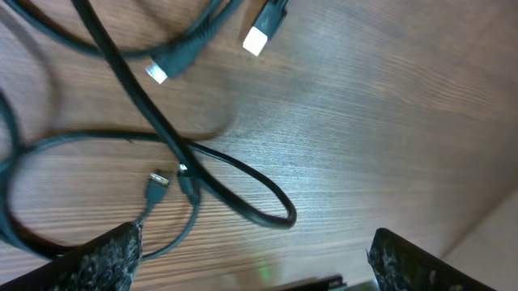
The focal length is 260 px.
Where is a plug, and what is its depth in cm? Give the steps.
Position in the image: (270, 17)
Edge pixels: (255, 18), (276, 31)
Size in pixels = √((276 − 255)² + (31 − 18)²) = 25 px
Actual size ≈ 1.5 cm
Distance = focal length × actual size / size in pixels = 260 × 1.5 / 25 = 15.6 cm
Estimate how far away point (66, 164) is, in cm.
17.3
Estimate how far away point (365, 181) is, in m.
0.321
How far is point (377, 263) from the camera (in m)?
0.092
